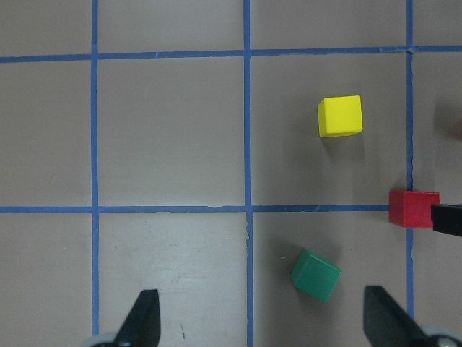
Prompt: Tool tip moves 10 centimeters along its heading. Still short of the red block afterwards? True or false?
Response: true

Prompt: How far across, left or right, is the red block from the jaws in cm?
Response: right by 22.7 centimeters

